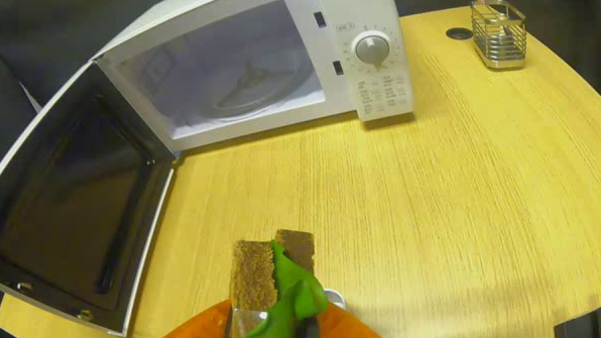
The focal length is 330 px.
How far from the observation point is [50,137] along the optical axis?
0.289 m

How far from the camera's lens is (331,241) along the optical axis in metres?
0.351

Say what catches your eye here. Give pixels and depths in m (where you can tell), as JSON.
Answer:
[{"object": "microwave", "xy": [271, 48]}, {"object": "wire holder", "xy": [498, 35]}, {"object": "wooden table", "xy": [474, 199], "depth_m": 0.327}, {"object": "round turntable", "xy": [246, 88], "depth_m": 0.516}]

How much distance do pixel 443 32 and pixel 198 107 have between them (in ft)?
1.669

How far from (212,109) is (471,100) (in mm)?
403

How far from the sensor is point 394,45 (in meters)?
0.344

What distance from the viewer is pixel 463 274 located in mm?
276

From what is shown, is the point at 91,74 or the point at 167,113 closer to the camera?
the point at 91,74

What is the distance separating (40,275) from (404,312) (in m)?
0.359

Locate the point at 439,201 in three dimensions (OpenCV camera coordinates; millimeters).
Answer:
(154, 40, 342)

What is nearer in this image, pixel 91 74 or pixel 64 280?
pixel 64 280

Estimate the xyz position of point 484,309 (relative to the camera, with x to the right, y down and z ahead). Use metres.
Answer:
(0.173, 0.146, 0.244)

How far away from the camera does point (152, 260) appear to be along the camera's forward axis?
40.1cm

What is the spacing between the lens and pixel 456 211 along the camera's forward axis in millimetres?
325

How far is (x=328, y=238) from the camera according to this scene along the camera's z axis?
35.6 centimetres

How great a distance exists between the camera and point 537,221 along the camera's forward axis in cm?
27.9

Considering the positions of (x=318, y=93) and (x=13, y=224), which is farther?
(x=318, y=93)

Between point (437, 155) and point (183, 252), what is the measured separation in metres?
0.352
